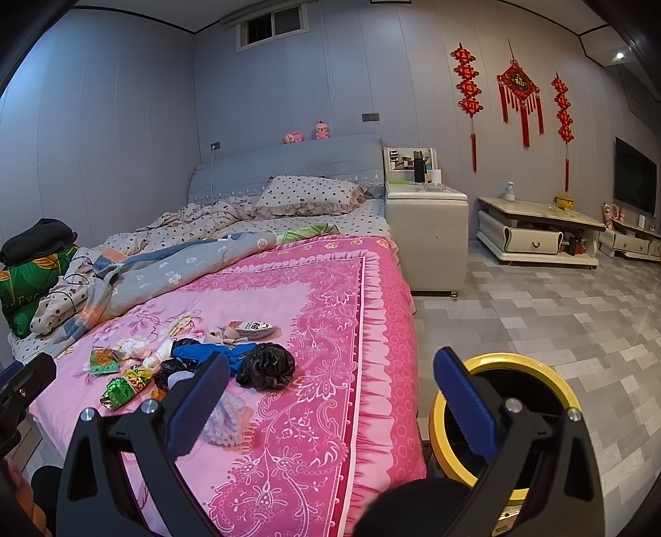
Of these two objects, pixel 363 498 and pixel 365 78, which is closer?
pixel 363 498

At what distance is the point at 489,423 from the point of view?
6.0 cm

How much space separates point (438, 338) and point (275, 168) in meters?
1.906

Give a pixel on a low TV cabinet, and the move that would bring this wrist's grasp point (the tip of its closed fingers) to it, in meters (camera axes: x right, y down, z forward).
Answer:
[537, 231], offset (1.649, -0.440, 1.367)

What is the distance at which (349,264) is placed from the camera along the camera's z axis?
67.2 centimetres

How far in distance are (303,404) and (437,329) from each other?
3.438 feet

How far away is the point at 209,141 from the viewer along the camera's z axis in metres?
2.357

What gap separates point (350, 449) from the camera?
222 millimetres

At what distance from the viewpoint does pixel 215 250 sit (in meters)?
0.902

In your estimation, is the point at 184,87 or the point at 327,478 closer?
the point at 327,478

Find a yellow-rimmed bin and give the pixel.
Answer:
[539,390]

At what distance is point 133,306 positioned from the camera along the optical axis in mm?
619

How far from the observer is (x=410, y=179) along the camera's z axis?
192.7 cm

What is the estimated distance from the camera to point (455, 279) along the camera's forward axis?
1.351 metres

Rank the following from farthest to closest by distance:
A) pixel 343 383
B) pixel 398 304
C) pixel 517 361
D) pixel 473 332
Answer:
pixel 473 332
pixel 398 304
pixel 517 361
pixel 343 383

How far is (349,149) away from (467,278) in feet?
4.648

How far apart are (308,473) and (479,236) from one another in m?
2.525

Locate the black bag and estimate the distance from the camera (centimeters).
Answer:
(266, 365), 30.4 centimeters

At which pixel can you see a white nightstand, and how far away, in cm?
(427, 231), 126.3 cm

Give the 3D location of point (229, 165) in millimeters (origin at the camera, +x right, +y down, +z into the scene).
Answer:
(-1024, -1178, 2248)

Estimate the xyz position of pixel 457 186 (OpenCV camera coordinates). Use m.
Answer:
(1.231, -0.915, 2.110)
